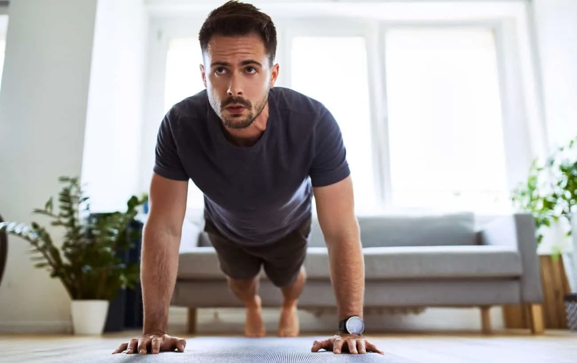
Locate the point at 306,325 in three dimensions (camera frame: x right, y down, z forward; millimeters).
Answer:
(122, 957, 3180)

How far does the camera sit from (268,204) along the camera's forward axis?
1.44 meters

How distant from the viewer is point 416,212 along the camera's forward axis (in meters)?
3.67

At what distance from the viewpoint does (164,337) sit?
1157 mm

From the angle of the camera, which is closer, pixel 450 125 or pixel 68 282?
pixel 68 282

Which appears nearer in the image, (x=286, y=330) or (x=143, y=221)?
(x=286, y=330)

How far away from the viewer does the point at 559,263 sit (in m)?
3.21

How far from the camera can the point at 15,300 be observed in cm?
278

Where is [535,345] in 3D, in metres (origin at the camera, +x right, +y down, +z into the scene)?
(0.84, 0.56, 1.63)

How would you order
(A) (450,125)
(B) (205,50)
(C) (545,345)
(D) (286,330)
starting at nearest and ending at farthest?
(B) (205,50), (C) (545,345), (D) (286,330), (A) (450,125)

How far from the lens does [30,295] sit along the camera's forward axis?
2789 millimetres

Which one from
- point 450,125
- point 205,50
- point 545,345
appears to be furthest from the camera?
point 450,125

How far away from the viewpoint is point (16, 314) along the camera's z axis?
2758 mm

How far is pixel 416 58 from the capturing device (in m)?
4.02

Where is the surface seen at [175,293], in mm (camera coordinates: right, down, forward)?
(-606, 600, 2572)

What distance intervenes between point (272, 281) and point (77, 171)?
1514mm

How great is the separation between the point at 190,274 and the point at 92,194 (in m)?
0.93

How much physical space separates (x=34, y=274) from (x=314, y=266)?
1.66m

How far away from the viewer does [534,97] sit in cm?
377

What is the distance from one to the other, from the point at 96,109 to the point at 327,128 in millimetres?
2233

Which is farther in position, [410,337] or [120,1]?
[120,1]

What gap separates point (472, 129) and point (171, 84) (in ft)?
8.13

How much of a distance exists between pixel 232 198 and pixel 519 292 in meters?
1.83
